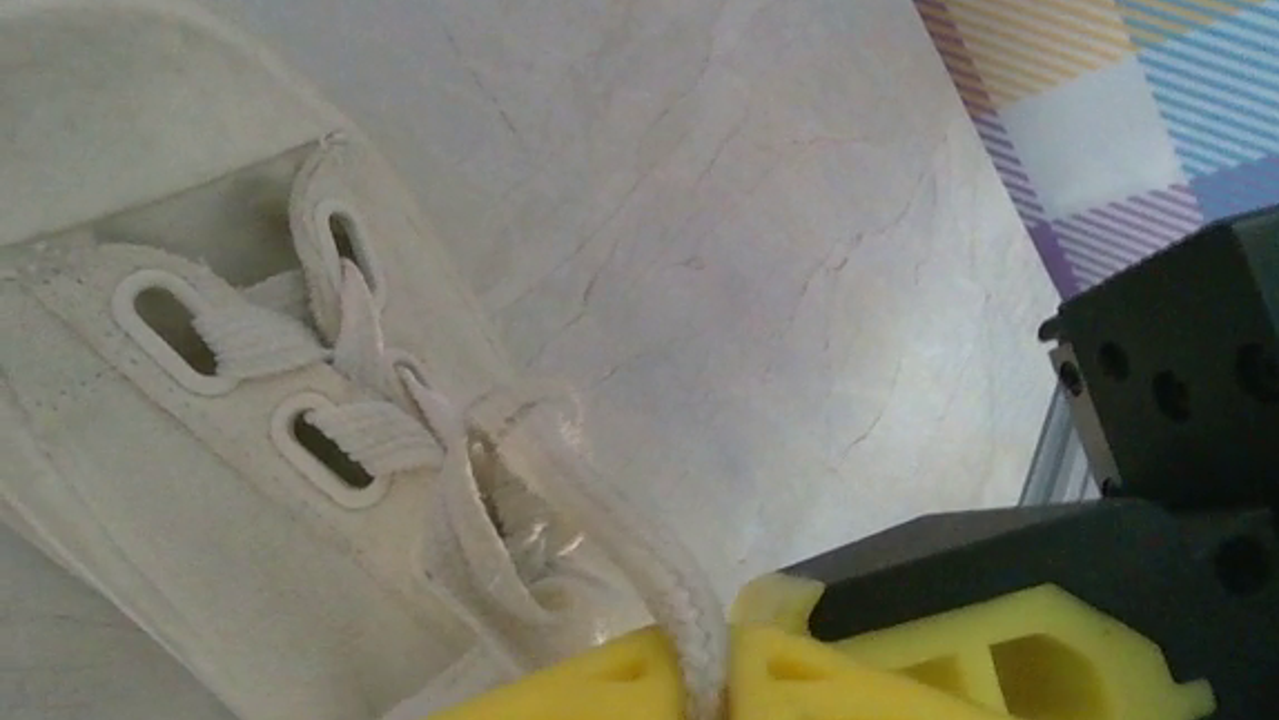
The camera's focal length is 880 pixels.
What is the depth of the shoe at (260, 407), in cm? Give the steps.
Physical size ≈ 8.9 cm
Edges: (62, 565), (448, 259)
Size in pixels = √((448 - 62)² + (565 - 259)²) = 493 px
Depth = focal length · physical size / size in pixels = 880 · 8.9 / 493 = 15.9 cm
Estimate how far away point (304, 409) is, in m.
0.151
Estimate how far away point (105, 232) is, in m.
0.141
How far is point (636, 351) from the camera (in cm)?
28.5
